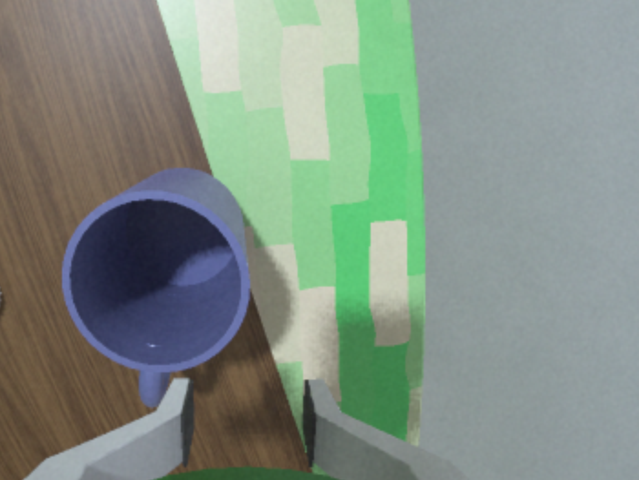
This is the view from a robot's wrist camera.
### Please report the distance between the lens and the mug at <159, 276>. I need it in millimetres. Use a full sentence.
The mug at <159, 276> is at a depth of 279 mm.

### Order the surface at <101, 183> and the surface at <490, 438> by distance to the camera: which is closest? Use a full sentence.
Of the two, the surface at <101, 183> and the surface at <490, 438>, the one nearest the camera is the surface at <101, 183>.

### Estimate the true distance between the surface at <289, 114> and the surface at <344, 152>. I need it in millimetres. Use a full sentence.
Taking depth into account, the surface at <289, 114> and the surface at <344, 152> are 37 mm apart.

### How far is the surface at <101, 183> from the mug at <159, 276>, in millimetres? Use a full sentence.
A straight line from the surface at <101, 183> to the mug at <159, 276> would be 61 mm long.

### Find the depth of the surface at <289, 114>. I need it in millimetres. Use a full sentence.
The surface at <289, 114> is at a depth of 277 mm.

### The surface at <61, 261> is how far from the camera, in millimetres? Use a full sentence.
The surface at <61, 261> is at a depth of 272 mm.

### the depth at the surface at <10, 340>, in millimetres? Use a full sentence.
The surface at <10, 340> has a depth from the camera of 276 mm.

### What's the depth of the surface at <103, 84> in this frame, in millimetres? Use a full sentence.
The camera sees the surface at <103, 84> at a depth of 256 mm.

